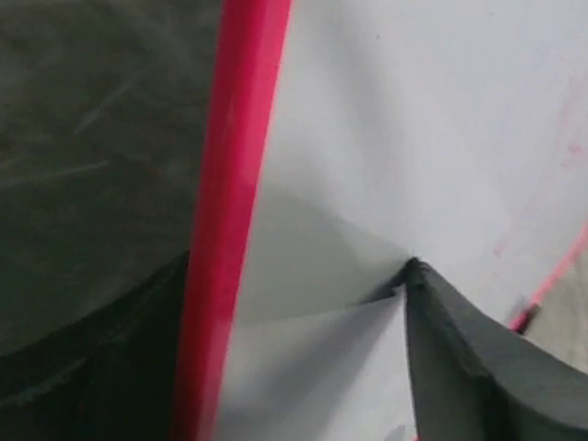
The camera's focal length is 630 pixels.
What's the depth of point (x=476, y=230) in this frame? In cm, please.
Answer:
Approx. 19.4 centimetres.
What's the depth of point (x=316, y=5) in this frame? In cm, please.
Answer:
Approx. 8.7 centimetres.
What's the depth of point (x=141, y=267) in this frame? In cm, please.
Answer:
Approx. 22.7 centimetres.
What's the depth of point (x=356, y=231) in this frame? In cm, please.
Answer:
Approx. 13.0 centimetres.
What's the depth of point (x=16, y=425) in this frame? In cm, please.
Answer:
Approx. 6.5 centimetres.
